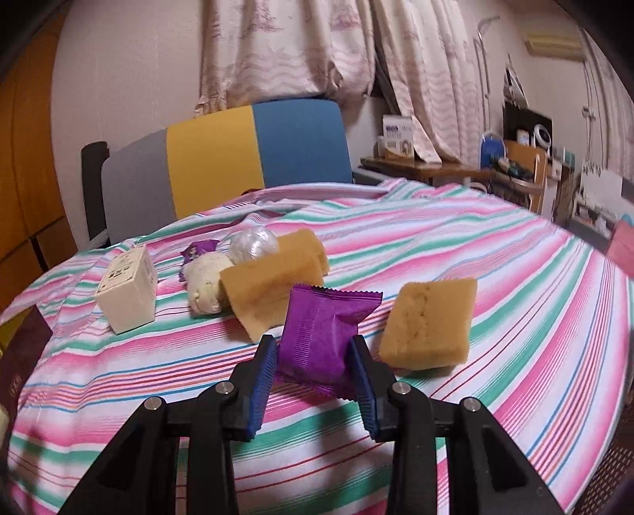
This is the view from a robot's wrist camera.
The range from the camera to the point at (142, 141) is 73.6 cm.
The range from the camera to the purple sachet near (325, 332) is 11.8 cm.
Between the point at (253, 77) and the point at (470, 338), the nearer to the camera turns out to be the point at (470, 338).
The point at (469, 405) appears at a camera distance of 6.3 cm.
